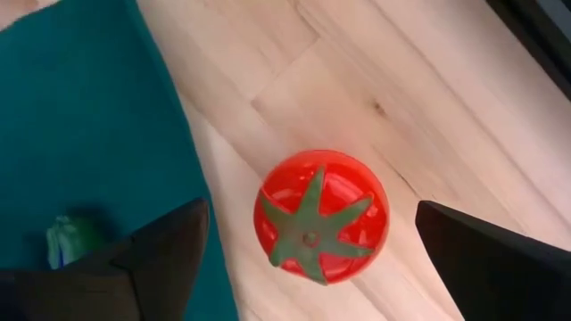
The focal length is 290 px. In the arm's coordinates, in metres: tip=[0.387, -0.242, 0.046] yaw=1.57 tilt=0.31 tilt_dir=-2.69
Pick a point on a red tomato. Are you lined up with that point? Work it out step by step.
Red tomato: pixel (322, 204)
Going straight down, the gripper lands at: (311, 213)
Offset right in the image: about 0.004 m
Offset up in the image: about 0.004 m
Image right, in the arm's axes = (cos(yaw), sin(yaw)) = (cos(1.57), sin(1.57)) = (0.001, 1.000)
Image up, in the arm's axes = (-sin(yaw), cos(yaw)) = (-1.000, 0.001)
Move = offset right * image right + offset up * image up = 0.004 * (0.001, 1.000) + 0.004 * (-1.000, 0.001) = (-0.004, 0.004) m
Target = tip + move = (0.387, -0.242) + (-0.004, 0.004) = (0.383, -0.238) m
Distance to move = sqrt((-0.004)^2 + 0.004^2) = 0.006 m
Lined up (within 0.02 m)? 0.006 < 0.02, so yes
